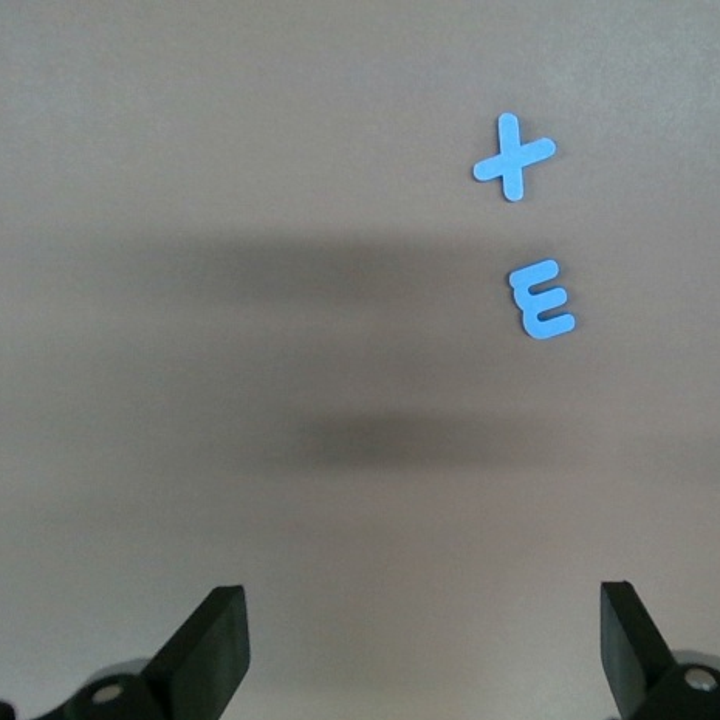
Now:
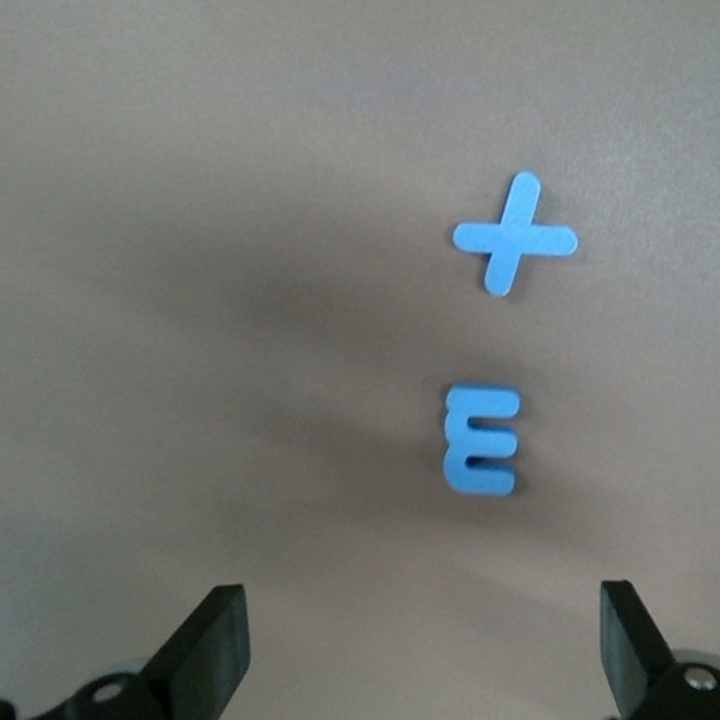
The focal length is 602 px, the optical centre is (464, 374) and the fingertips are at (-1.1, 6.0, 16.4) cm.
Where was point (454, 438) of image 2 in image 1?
[524, 306]
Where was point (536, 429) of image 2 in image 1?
[576, 280]
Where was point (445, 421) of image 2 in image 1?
[514, 297]
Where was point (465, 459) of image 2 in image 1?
[536, 316]
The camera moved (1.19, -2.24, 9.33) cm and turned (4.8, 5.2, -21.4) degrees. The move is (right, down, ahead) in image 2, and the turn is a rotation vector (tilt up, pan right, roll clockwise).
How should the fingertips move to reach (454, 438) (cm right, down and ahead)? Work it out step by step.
Same point in image 1: (524, 306)
Lens distortion: small
Without the rotation = (524, 306) rotated by (-4.8, -5.2, 21.4) degrees = (481, 372)
Shift in y = 372 - 438 = -66 px
Pixels from centre = 372 - 374 = -2 px
Depth = (focal length × move down - pixels from centre × move ahead) / shift = (602 × (-2.24) - (-2) × 9.33) / (-66) = (-1348.48 - (-18.66)) / (-66) = -1329.82 / (-66) = 20.1 cm
Right of the camera = (x - centre x) × depth / focal length = (454 - 464) × 20.1 / 602 = -0.3 cm
Down from the camera = (y - centre y) × depth / focal length = (438 - 374) × 20.1 / 602 = 2.1 cm
Offset = (right, down, depth) - fingertips = (-0.3, 2.1, 20.1) - (-1.1, 6.0, 16.4) = (0.8, -3.9, 3.7) cm
Is that point where the fingertips would close? no
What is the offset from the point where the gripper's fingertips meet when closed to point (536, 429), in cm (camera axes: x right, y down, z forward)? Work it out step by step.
Same point in image 1: (576, 280)
Lens distortion: small
Without the rotation = (576, 280) rotated by (-4.8, -5.2, 21.4) degrees = (538, 367)
Shift in y = 367 - 429 = -62 px
Pixels from centre = 367 - 374 = -7 px
Depth = (focal length × move down - pixels from centre × move ahead) / shift = (602 × (-2.24) - (-7) × 9.33) / (-62) = (-1348.48 - (-65.31)) / (-62) = -1283.17 / (-62) = 20.7 cm
Right of the camera = (x - centre x) × depth / focal length = (536 - 464) × 20.7 / 602 = 2.5 cm
Down from the camera = (y - centre y) × depth / focal length = (429 - 374) × 20.7 / 602 = 1.9 cm
Offset = (right, down, depth) - fingertips = (2.5, 1.9, 20.7) - (-1.1, 6.0, 16.4) = (3.6, -4.1, 4.3) cm
Is that point where the fingertips would close? no
